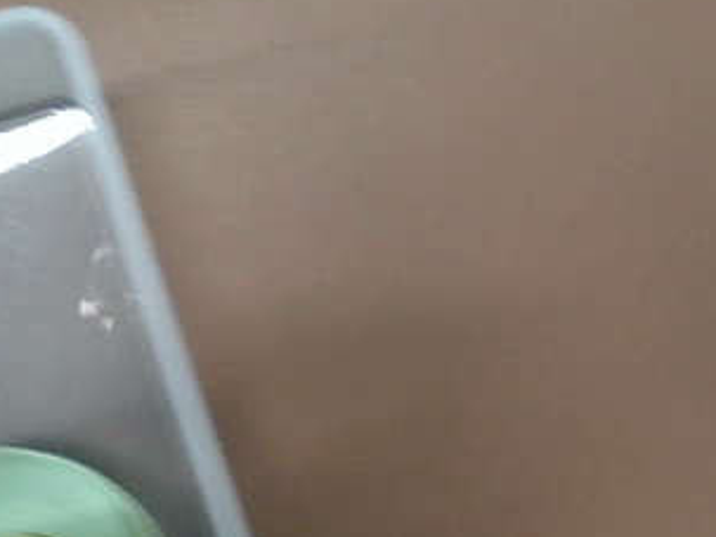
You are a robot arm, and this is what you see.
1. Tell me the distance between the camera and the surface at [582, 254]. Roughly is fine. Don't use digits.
Sixteen inches.
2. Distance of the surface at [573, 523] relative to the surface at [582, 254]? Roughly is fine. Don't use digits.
Five inches.
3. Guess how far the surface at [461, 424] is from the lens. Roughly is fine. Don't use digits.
Sixteen inches.
